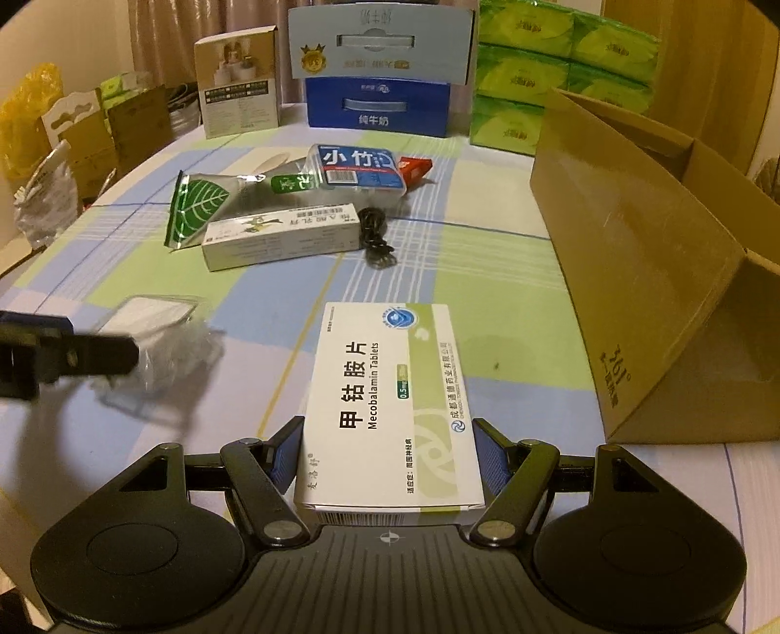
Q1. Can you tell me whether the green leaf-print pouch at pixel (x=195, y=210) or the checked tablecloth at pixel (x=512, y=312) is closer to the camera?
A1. The checked tablecloth is closer to the camera.

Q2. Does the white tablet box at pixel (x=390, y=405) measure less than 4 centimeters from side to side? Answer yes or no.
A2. No.

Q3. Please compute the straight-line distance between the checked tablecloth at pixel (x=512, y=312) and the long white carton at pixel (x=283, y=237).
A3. My estimate is 17.7 centimeters.

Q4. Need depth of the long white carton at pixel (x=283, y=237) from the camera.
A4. About 26.3 centimeters from the camera.

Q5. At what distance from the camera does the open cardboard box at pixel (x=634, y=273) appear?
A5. 15.8 centimeters.

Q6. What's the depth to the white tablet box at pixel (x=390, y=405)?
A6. I'd say 13.5 centimeters.

